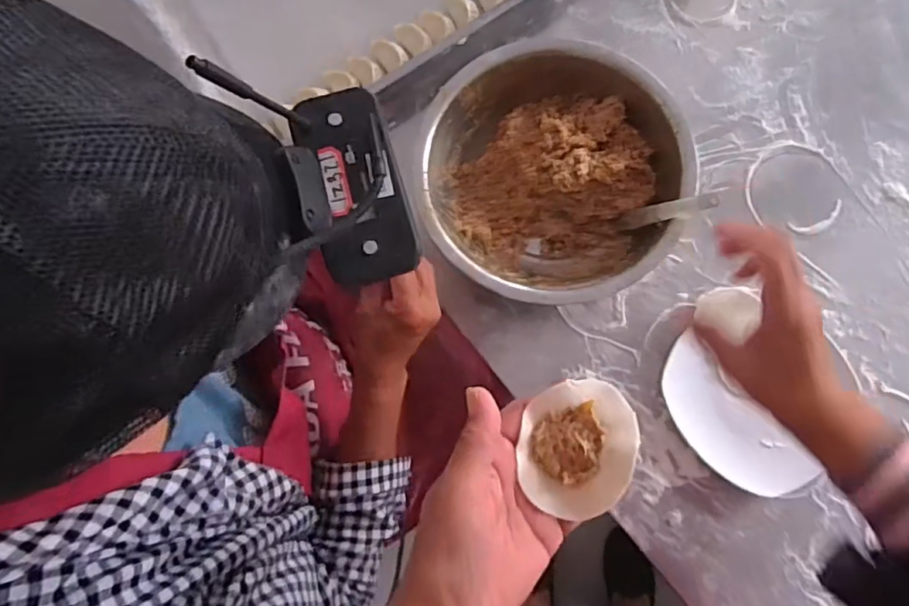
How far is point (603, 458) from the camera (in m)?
0.34
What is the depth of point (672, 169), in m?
0.60
